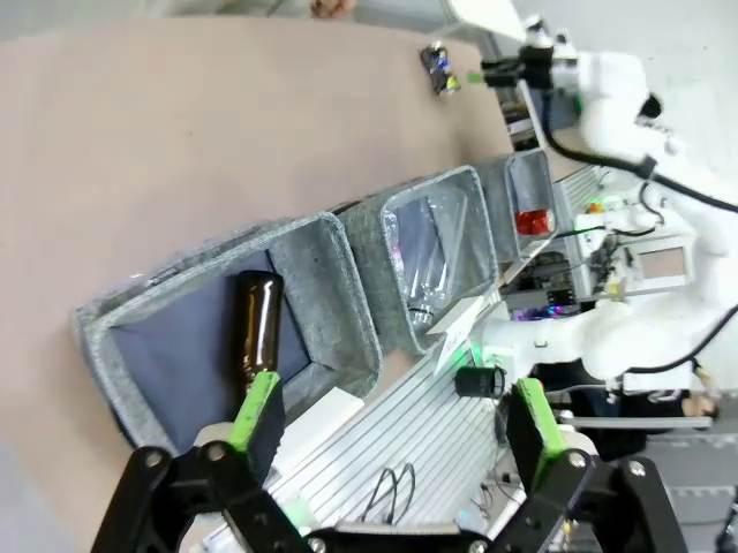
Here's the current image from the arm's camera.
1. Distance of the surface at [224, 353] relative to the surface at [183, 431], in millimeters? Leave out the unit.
97
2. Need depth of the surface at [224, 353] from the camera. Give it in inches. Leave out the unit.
17.0
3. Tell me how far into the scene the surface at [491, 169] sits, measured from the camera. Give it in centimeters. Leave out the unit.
72.1
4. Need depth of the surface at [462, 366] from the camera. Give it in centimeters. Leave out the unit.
82.5
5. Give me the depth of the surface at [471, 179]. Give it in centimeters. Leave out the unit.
62.8
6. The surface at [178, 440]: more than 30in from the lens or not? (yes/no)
no
